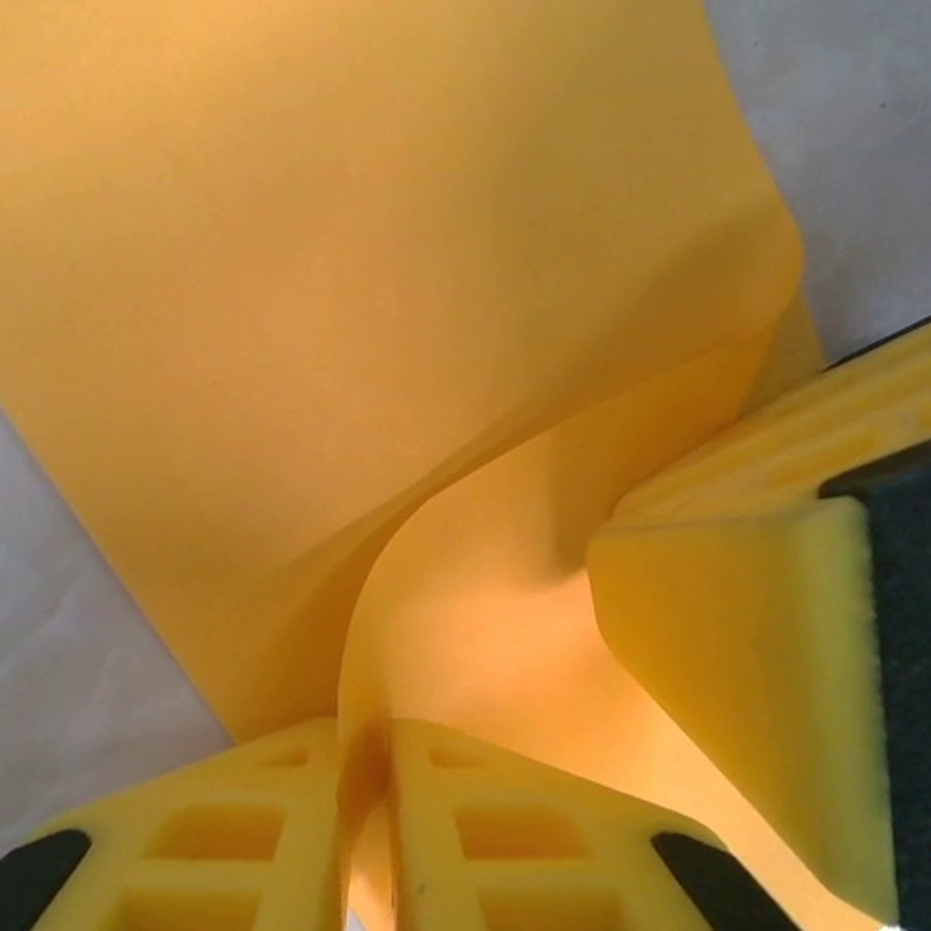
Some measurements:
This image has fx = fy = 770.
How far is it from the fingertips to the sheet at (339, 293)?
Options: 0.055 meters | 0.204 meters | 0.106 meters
0.055 meters
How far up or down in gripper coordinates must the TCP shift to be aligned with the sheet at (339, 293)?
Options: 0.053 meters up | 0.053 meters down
0.053 meters up
